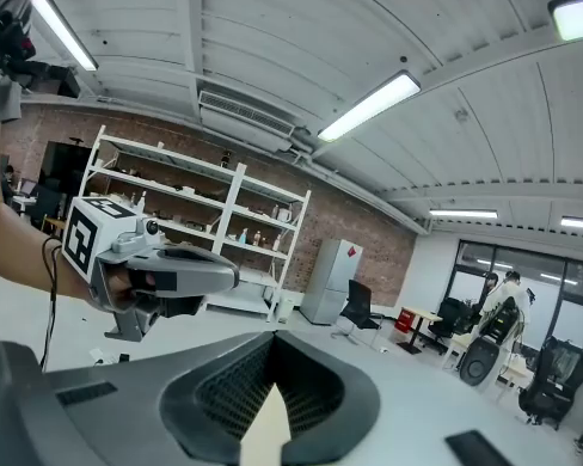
For this image, determine the depth of point (232, 178). Use m.
Roughly 2.38 meters
Of point (274, 277) and point (410, 118), which one is farther from the camera?
Point (274, 277)
If you stretched a string from point (233, 292) straight to point (367, 212), how long would it be, in m?
Roughly 3.24 meters
